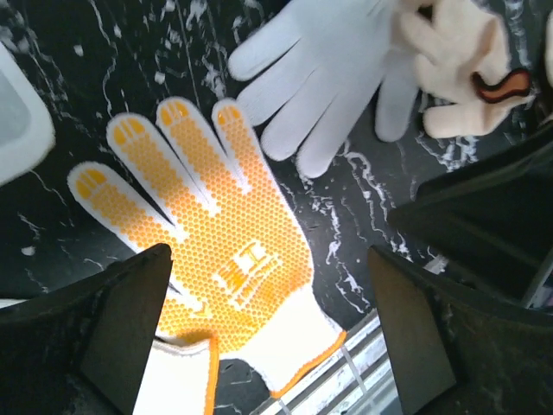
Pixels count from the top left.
Q1. State the lateral offset of the white glove at pixel <463, 42> with respect to the gripper tips.
A. right 187 mm
B. left 187 mm
A1. A

Q2. How far does the hand need to go straight ahead to be even with the white glove at pixel <463, 42>?
A. 254 mm
B. 1108 mm
C. 531 mm
A2. A

